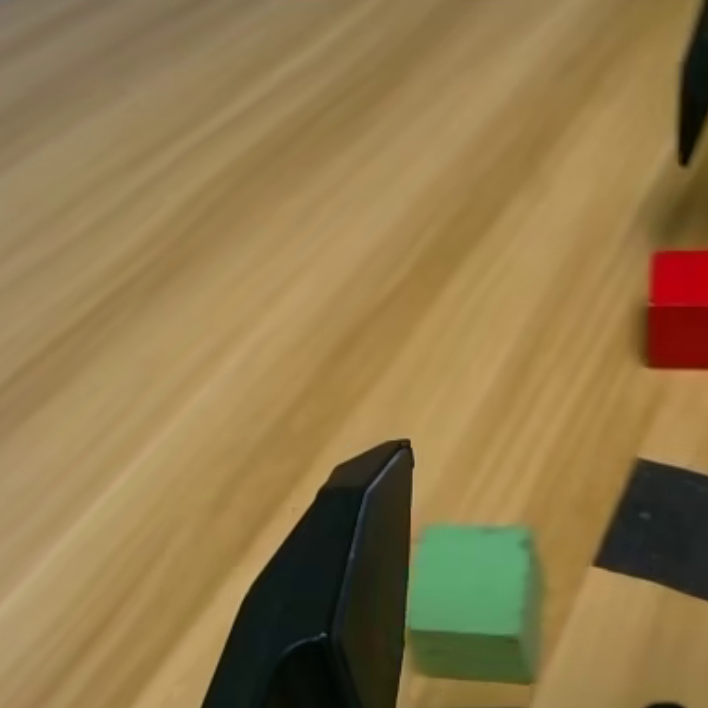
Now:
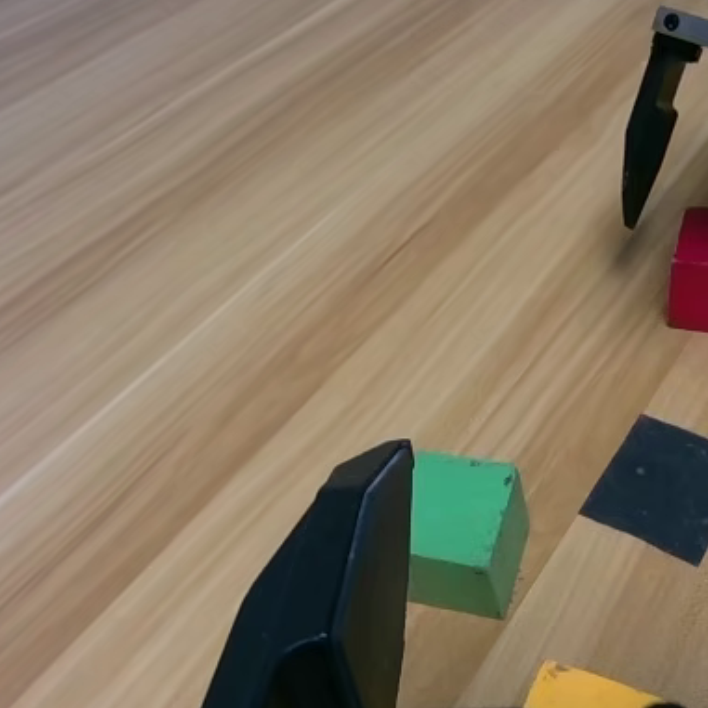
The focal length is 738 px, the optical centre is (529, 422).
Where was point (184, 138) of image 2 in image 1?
[135, 229]
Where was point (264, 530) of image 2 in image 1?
hidden
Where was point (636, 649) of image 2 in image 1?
[671, 696]
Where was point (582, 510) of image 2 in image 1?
[594, 561]
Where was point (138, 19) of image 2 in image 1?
[69, 113]
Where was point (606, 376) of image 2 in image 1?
[596, 423]
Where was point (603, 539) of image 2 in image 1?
[620, 589]
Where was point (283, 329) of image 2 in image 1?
[264, 413]
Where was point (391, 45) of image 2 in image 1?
[331, 116]
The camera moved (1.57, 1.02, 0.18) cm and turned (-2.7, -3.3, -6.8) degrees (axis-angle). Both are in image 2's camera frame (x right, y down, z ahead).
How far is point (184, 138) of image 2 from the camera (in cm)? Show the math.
Same point in image 1: (135, 229)
Lens distortion: small
Without the rotation = (135, 229) rotated by (2.7, 3.3, 6.8) degrees = (210, 155)
Shift in x = 210 − 184 = 26 px
Pixels from centre = 210 − 529 = -319 px
Depth = (focal length × move right − pixels from centre × move ahead) ÷ shift = (738 × 1.57 − (-319) × 0.18) ÷ 26 = (1158.66 − (-57.42)) ÷ 26 = 1216.08 ÷ 26 = 46.8 cm
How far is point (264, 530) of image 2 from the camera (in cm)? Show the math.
Same point in image 1: hidden, so can't triangulate
Depth by eye ≈ 29.1 cm
